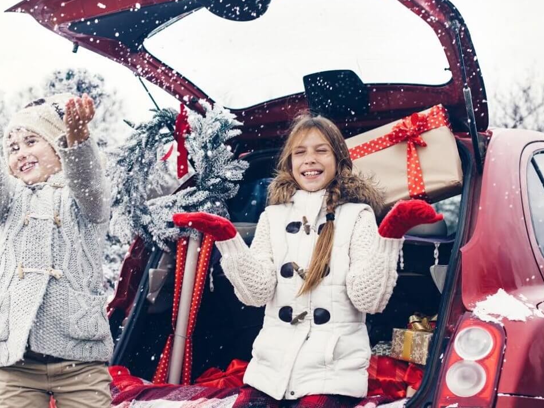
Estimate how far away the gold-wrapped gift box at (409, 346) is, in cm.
298.8
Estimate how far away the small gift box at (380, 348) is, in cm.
323.7
